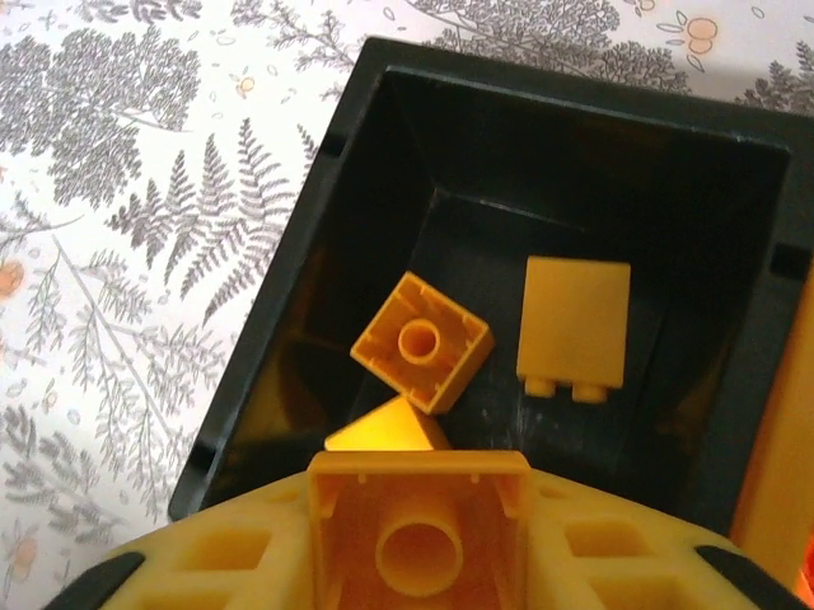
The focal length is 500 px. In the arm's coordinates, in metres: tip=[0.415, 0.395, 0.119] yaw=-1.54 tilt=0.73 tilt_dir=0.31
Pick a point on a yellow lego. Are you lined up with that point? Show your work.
Yellow lego: at (420, 510)
Spot straight below the gripper: (417, 493)
Error right in the image: about 0.006 m
Error up in the image: about 0.001 m
Image right, in the arm's axes = (cos(yaw), sin(yaw)) = (cos(-1.54), sin(-1.54)) = (0.031, -1.000)
Image up, in the arm's axes = (-sin(yaw), cos(yaw)) = (1.000, 0.031)
Move = error right * image right + error up * image up = 0.006 * (0.031, -1.000) + 0.001 * (1.000, 0.031) = (0.001, -0.006) m
Goal = tip + move = (0.415, 0.395) + (0.001, -0.006) = (0.416, 0.389) m
Length of the move = sqrt(0.001^2 + (-0.006)^2) = 0.006 m
Lined up (within 0.02 m)? 0.006 < 0.02, so yes
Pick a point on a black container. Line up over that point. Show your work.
Black container: at (294, 254)
Spot straight below the gripper: (417, 493)
Error right in the image: about -0.036 m
Error up in the image: about 0.058 m
Image right, in the arm's axes = (cos(yaw), sin(yaw)) = (cos(-1.54), sin(-1.54)) = (0.031, -1.000)
Image up, in the arm's axes = (-sin(yaw), cos(yaw)) = (1.000, 0.031)
Move = error right * image right + error up * image up = -0.036 * (0.031, -1.000) + 0.058 * (1.000, 0.031) = (0.057, 0.038) m
Goal = tip + move = (0.415, 0.395) + (0.057, 0.038) = (0.472, 0.433) m
Length of the move = sqrt(0.057^2 + 0.038^2) = 0.069 m
Lined up already (within 0.02 m)? 0.069 >= 0.02, so no
